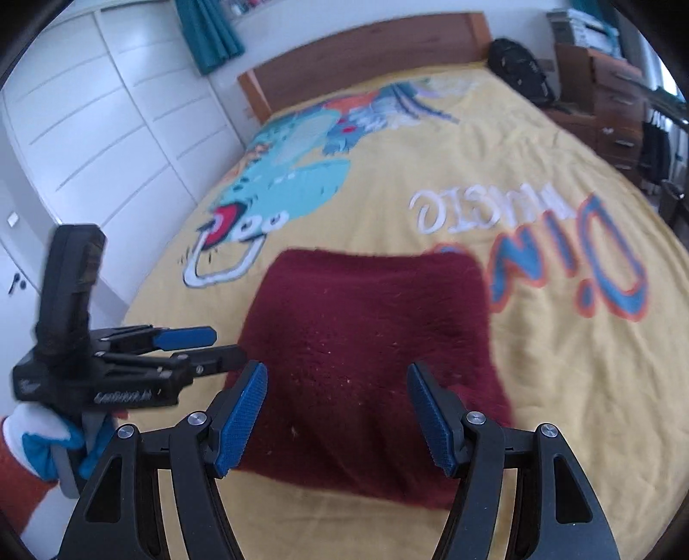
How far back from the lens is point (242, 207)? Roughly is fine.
Point (242, 207) sits about 650 mm away.
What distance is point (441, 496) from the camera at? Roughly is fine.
Point (441, 496) sits about 139 mm away.
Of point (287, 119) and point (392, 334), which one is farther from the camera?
It's point (287, 119).
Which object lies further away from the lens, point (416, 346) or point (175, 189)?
Point (175, 189) lies farther out.
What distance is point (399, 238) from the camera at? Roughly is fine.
The camera is 358 mm from point (399, 238).
